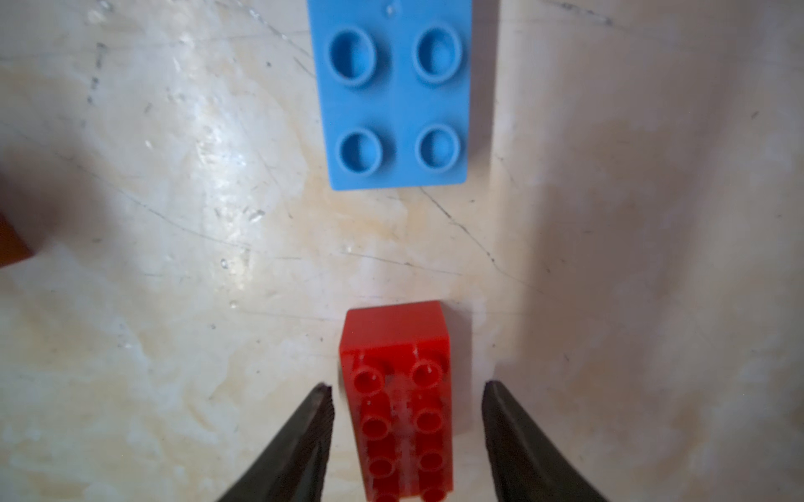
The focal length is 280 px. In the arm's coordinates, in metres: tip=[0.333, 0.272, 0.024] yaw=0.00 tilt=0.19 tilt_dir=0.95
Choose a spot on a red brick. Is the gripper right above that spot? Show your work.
Red brick: pixel (398, 348)
Spot straight below the gripper: (406, 407)
Gap right in the picture: about -0.003 m
Gap up in the picture: about 0.028 m
Picture right, in the arm's axes = (cos(yaw), sin(yaw)) = (cos(0.00), sin(0.00)) = (1.000, 0.000)
Picture up, in the arm's axes = (-sin(yaw), cos(yaw)) = (0.000, 1.000)
Move = gap right * picture right + gap up * picture up = -0.003 * (1.000, 0.000) + 0.028 * (0.000, 1.000) = (-0.003, 0.028) m
Goal = tip + move = (0.333, 0.272) + (-0.003, 0.028) = (0.330, 0.300) m
Distance to move = sqrt((-0.003)^2 + 0.028^2) = 0.028 m
Lined up (within 0.02 m)? 0.028 >= 0.02, so no
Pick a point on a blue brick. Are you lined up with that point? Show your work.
Blue brick: pixel (396, 95)
Spot straight below the gripper: (406, 407)
Gap right in the picture: about -0.003 m
Gap up in the picture: about 0.088 m
Picture right, in the arm's axes = (cos(yaw), sin(yaw)) = (cos(0.00), sin(0.00)) = (1.000, 0.000)
Picture up, in the arm's axes = (-sin(yaw), cos(yaw)) = (0.000, 1.000)
Move = gap right * picture right + gap up * picture up = -0.003 * (1.000, 0.000) + 0.088 * (0.000, 1.000) = (-0.003, 0.088) m
Goal = tip + move = (0.333, 0.272) + (-0.003, 0.088) = (0.330, 0.360) m
Distance to move = sqrt((-0.003)^2 + 0.088^2) = 0.088 m
Lined up (within 0.02 m)? 0.088 >= 0.02, so no
